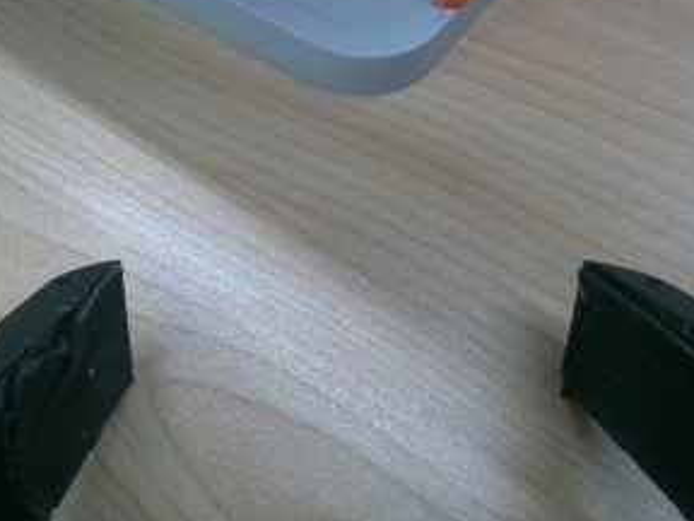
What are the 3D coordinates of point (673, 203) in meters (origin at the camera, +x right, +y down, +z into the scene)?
(0.073, -0.013, 0.124)

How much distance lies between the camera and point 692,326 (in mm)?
70

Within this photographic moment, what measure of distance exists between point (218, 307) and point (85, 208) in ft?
0.131

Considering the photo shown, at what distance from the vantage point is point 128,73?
13.2 centimetres

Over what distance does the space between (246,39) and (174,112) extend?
2.9 centimetres

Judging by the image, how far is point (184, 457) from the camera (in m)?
0.091

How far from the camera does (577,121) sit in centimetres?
13.3

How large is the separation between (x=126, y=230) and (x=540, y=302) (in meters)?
0.089

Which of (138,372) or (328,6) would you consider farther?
(328,6)

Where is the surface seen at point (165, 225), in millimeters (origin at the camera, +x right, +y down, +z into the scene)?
(-40, -8, 112)

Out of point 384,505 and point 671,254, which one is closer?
point 384,505

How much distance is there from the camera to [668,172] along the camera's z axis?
0.128 metres

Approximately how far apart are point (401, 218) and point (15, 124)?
0.097 metres

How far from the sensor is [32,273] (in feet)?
0.345

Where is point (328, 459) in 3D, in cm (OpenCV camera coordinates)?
(-0.3, 3.5, 9.3)

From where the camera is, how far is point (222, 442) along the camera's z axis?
0.093 metres

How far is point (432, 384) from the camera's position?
0.101 m

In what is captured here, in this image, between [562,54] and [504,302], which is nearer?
[504,302]

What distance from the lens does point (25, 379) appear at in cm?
5.5

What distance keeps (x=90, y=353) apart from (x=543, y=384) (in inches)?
3.14

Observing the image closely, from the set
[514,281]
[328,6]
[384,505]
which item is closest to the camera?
[384,505]

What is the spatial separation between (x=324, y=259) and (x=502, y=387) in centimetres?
4.3

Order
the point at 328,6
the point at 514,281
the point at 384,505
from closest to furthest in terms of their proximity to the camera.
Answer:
the point at 384,505
the point at 514,281
the point at 328,6
